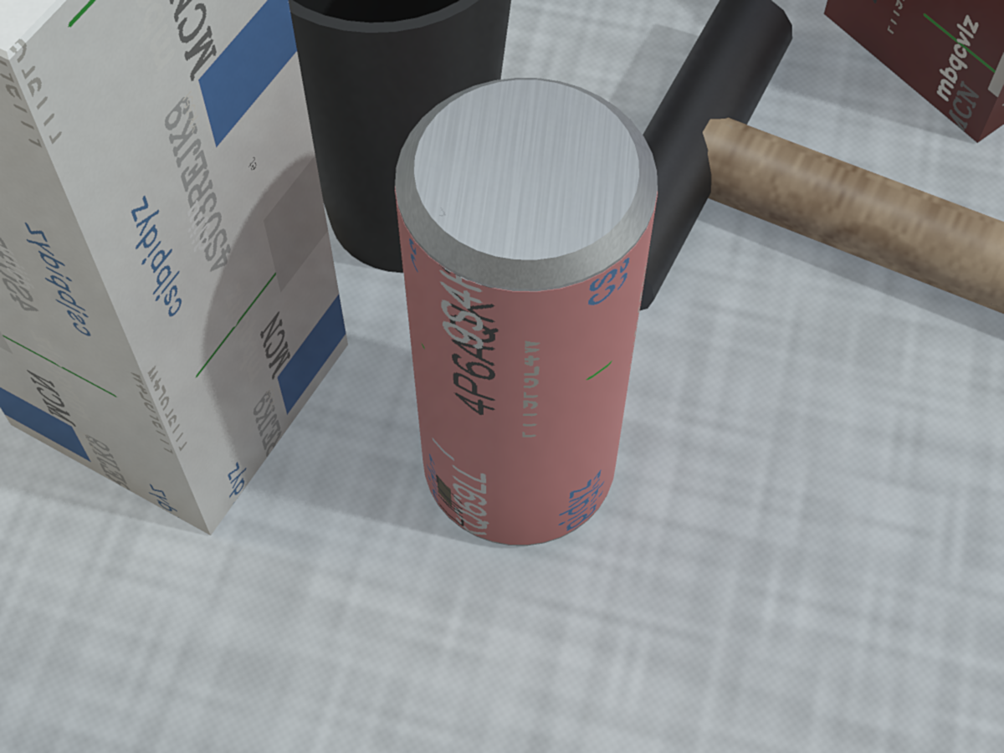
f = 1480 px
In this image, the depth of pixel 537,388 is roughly 32 cm.
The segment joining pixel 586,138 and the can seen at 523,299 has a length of 4 cm.
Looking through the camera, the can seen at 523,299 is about 29 cm away.
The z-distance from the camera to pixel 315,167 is 36 cm.
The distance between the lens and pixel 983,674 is 38 cm.
